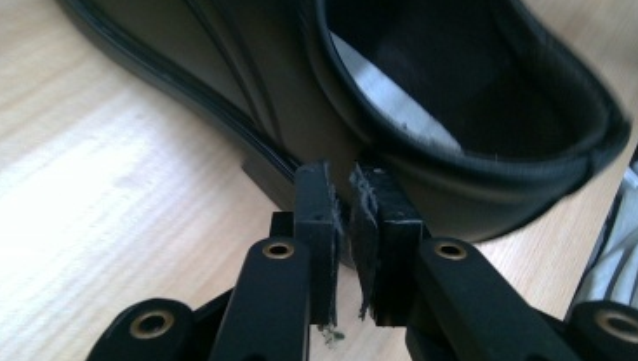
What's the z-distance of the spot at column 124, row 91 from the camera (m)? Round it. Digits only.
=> 0.15
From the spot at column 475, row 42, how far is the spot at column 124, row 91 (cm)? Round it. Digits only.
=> 14
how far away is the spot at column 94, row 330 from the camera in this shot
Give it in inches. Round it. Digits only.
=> 5
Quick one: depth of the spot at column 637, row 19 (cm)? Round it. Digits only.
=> 32
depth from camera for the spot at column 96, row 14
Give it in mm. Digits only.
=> 146
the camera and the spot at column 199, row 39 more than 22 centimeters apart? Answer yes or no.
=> No
